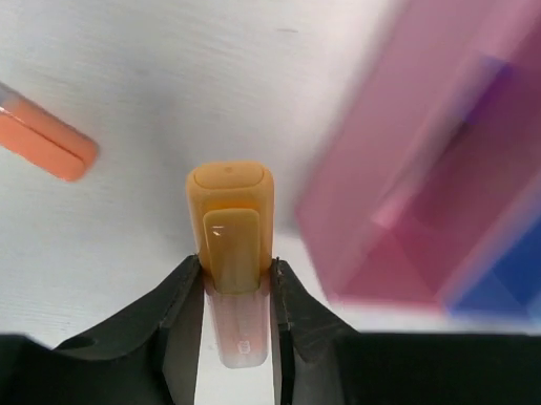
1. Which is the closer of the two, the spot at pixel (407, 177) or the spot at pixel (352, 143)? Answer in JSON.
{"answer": "spot at pixel (352, 143)"}
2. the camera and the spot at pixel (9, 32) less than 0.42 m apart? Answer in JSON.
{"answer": true}
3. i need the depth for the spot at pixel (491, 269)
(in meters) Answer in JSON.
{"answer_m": 0.29}
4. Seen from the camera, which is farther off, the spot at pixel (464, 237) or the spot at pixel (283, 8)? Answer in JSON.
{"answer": "spot at pixel (464, 237)"}
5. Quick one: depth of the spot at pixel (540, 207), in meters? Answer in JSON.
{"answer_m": 0.27}
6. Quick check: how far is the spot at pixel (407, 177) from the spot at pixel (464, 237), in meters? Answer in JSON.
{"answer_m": 0.05}
